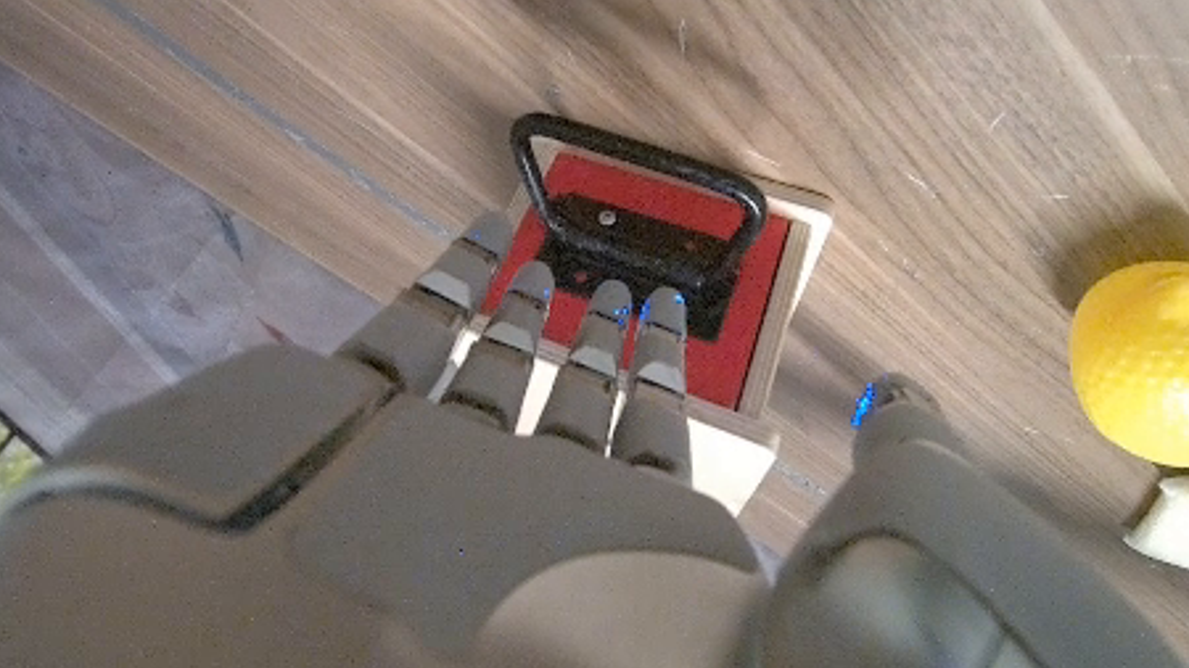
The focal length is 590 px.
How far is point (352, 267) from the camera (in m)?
0.559
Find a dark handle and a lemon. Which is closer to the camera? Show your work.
Dark handle: at (606, 246), depth ≈ 25.2 cm
Lemon: at (1177, 347), depth ≈ 18.4 cm
Compare the depths: 18.4 < 25.2
Closer to the camera: lemon
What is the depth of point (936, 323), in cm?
29.0
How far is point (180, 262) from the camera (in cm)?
55.3
